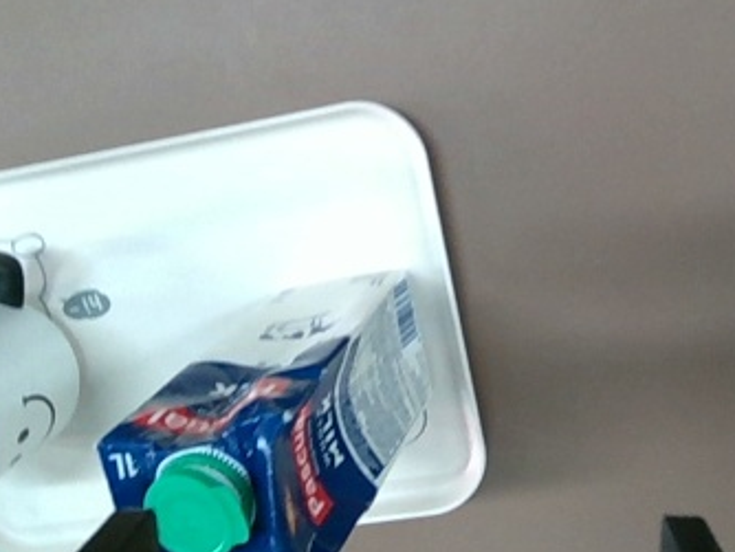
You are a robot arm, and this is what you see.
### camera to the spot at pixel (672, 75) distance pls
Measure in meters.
Roughly 0.389 m.

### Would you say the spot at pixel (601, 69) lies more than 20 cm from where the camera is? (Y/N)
Y

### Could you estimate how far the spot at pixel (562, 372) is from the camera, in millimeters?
436 mm or so.

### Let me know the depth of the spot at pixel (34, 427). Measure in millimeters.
It's about 448 mm away.

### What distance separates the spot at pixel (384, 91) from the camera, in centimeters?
Roughly 42.2 cm from the viewpoint.

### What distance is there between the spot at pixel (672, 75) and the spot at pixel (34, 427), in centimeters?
It comes to 35.8 cm.

